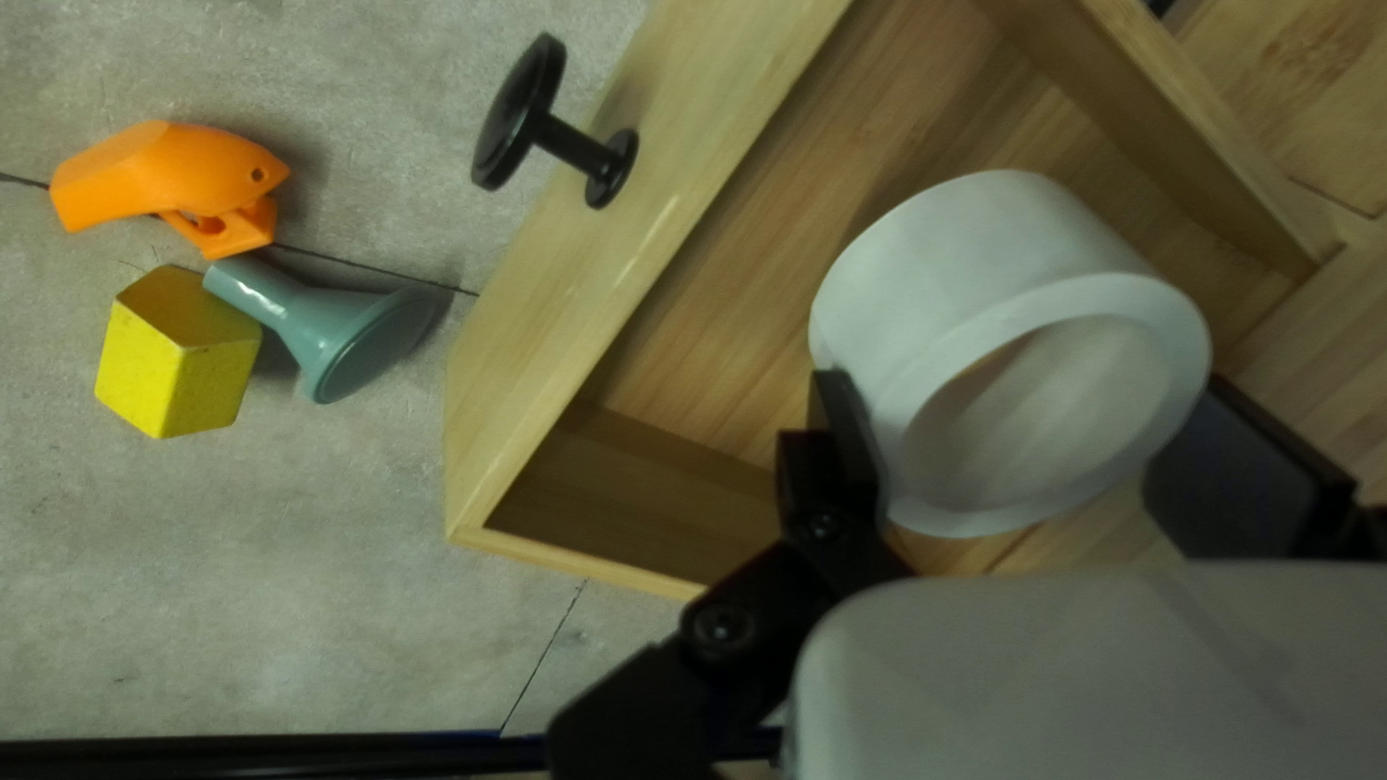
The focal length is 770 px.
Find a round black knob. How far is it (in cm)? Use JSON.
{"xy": [520, 117], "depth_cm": 13.2}
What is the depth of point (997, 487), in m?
0.164
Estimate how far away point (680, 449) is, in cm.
23.9
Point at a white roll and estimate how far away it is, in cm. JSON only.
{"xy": [947, 312], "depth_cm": 13.3}
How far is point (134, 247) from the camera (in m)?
0.249
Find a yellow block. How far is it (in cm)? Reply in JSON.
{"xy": [165, 360], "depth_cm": 23.5}
